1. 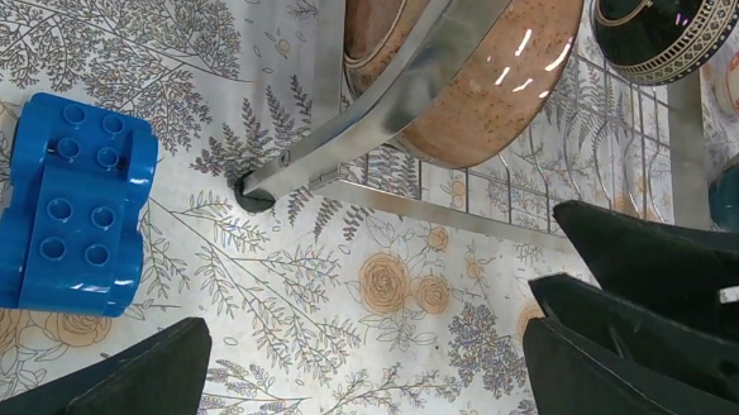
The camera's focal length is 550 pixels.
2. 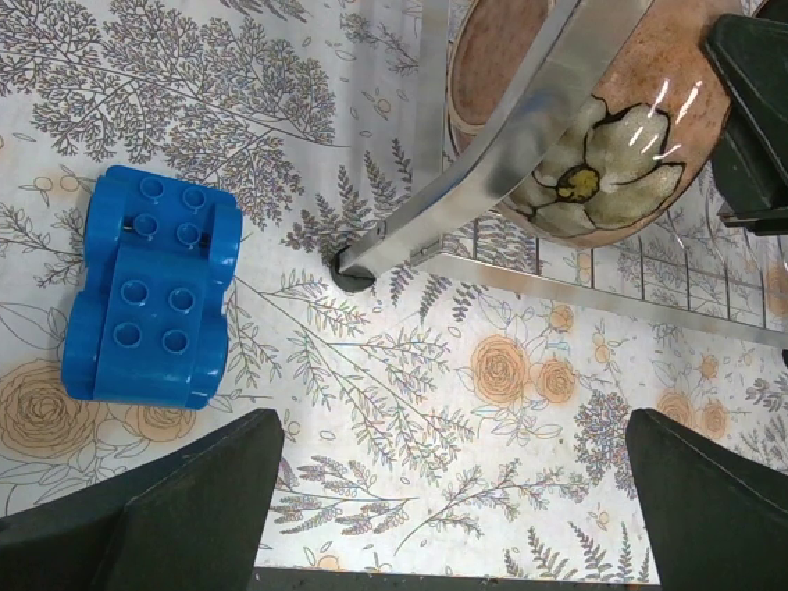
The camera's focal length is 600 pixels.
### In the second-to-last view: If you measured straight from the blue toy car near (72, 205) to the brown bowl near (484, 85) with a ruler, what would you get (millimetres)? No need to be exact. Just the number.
176

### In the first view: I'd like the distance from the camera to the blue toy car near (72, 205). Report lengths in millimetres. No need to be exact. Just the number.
221

